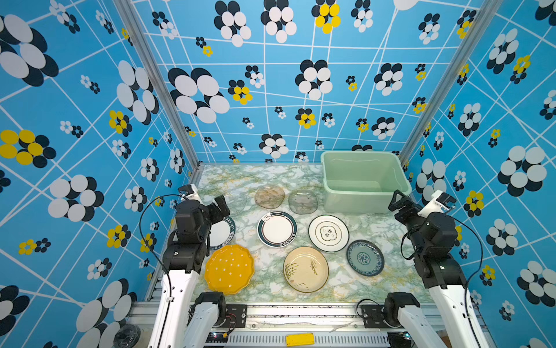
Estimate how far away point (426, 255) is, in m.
0.530
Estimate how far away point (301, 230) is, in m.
0.965
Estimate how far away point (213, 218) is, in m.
0.649
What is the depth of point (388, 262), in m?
0.873
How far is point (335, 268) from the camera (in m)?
0.863
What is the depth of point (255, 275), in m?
0.843
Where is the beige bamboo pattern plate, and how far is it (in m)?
(306, 269), 0.855 m
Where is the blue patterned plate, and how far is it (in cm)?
(364, 256), 88.4 cm
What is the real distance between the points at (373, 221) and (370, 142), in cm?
42.3
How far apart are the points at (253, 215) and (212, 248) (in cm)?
22.9
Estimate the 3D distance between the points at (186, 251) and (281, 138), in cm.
79.3
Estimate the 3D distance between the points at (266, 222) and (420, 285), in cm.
66.3
